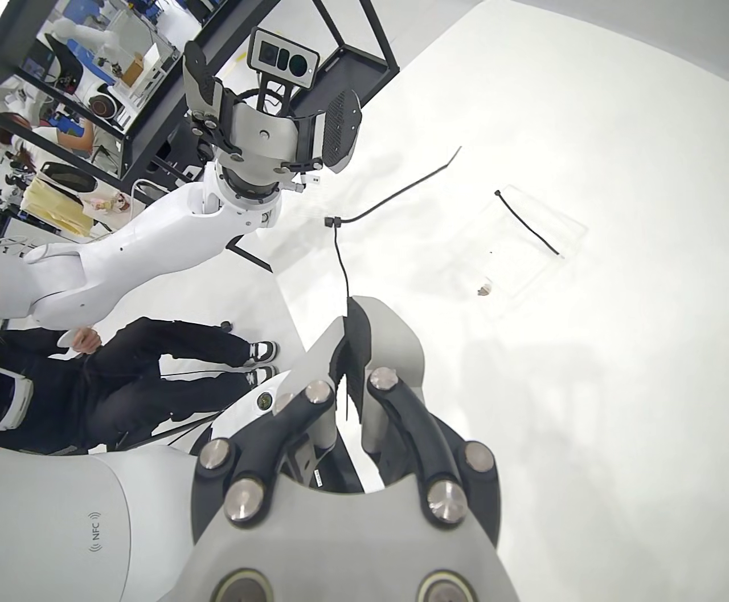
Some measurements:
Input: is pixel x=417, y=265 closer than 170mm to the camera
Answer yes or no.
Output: no
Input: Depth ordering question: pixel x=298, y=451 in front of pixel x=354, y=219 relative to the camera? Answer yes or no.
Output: yes
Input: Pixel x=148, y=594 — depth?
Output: 275mm
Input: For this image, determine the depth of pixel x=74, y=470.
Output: 298mm
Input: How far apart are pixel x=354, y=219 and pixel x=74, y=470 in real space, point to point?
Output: 477mm
